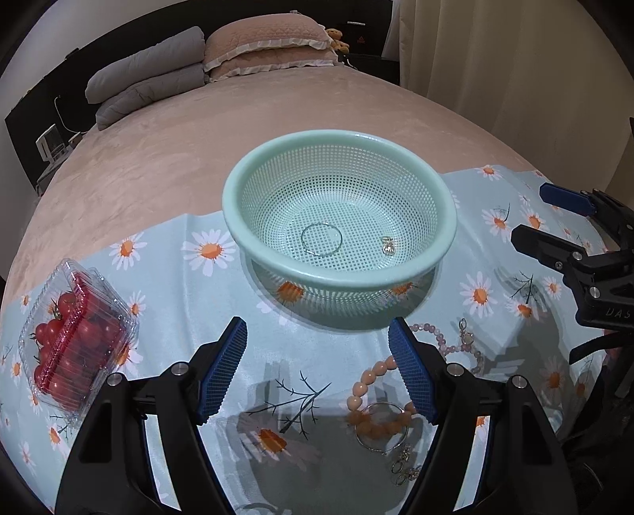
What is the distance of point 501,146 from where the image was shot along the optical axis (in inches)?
19.45

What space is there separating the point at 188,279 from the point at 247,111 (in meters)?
0.49

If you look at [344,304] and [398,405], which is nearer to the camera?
[398,405]

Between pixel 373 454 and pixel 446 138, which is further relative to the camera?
pixel 446 138

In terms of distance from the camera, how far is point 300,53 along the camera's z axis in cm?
92.3

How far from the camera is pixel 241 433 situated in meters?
0.14

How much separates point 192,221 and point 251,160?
0.335 ft

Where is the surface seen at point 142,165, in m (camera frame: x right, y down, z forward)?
(-0.354, -0.188, 0.378)

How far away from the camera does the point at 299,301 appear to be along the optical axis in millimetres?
217

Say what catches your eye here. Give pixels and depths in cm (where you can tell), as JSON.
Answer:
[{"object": "thin silver bangle", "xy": [321, 240]}, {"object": "small silver earring", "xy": [387, 246], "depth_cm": 25.4}, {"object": "curtain", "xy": [515, 60]}, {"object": "orange bead bracelet", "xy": [370, 378]}, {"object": "mint green mesh basket", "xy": [341, 279]}]

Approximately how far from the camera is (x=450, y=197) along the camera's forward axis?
200 mm

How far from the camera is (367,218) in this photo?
0.920ft

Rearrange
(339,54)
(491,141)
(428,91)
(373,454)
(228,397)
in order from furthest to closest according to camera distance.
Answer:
(428,91), (339,54), (491,141), (228,397), (373,454)

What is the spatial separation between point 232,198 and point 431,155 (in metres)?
0.37

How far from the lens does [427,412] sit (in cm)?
6.4

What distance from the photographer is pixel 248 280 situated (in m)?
0.23

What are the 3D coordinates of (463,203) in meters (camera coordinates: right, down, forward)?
(0.211, -0.078, 0.298)

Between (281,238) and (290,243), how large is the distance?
0.01 meters
